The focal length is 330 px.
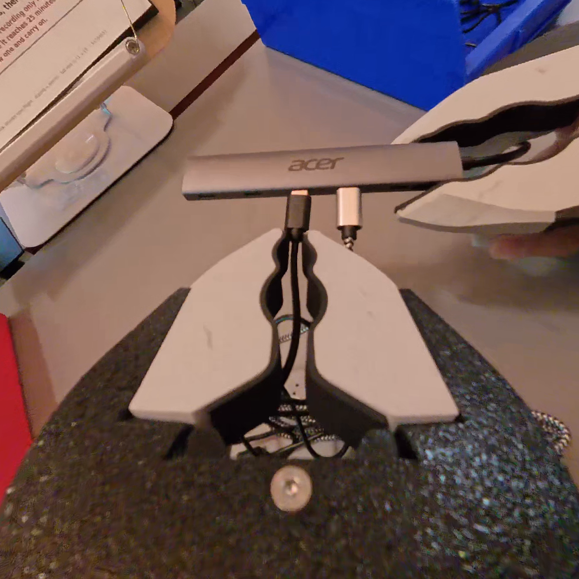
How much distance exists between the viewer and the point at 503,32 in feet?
0.757

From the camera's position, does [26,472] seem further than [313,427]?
No

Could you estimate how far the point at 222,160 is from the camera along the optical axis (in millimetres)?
148

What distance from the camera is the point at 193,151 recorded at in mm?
361

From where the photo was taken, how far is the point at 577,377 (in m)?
0.191

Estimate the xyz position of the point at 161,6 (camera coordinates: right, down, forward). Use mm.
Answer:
(-120, -268, 291)

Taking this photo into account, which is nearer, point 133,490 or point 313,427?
point 133,490

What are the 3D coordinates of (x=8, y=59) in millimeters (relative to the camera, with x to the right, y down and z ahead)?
(-221, -182, 249)

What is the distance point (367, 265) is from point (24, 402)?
1.100ft

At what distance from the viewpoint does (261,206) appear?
0.303 metres

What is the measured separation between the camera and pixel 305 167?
0.142 m

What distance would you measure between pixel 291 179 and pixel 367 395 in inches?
4.01

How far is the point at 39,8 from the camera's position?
0.815ft

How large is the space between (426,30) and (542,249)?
0.575 feet

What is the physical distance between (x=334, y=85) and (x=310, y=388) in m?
0.357

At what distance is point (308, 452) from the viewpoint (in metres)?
0.219

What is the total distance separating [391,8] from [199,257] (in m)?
0.247

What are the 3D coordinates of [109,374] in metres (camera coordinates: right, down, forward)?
(-0.038, 0.017, 0.072)

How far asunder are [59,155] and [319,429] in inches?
17.79

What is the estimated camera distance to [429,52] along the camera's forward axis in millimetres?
230
